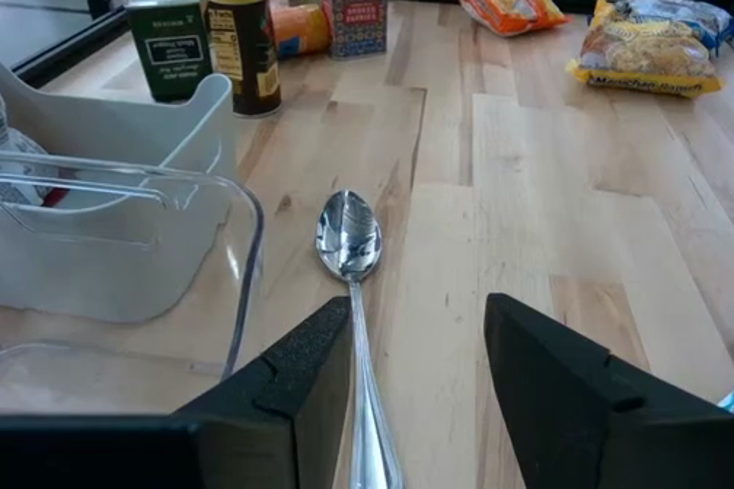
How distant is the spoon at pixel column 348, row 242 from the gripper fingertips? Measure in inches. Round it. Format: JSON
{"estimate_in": 6}
